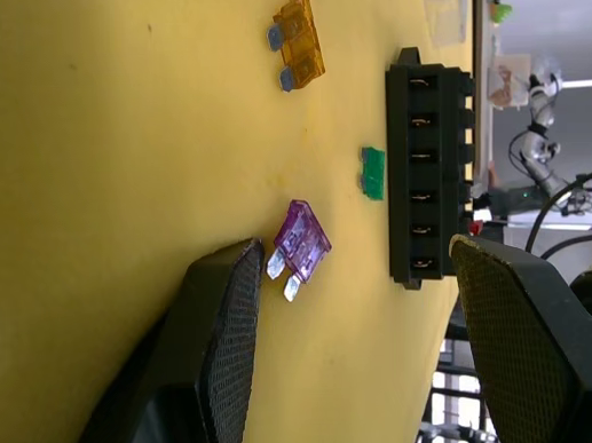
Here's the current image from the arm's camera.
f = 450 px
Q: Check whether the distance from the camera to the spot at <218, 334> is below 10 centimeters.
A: Yes.
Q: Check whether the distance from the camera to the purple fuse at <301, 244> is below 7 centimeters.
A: No.
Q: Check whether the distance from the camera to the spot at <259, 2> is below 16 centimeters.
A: Yes.
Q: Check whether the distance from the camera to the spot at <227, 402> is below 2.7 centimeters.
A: No.
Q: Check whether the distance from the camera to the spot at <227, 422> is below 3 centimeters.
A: No.
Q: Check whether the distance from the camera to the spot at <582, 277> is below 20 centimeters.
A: No.
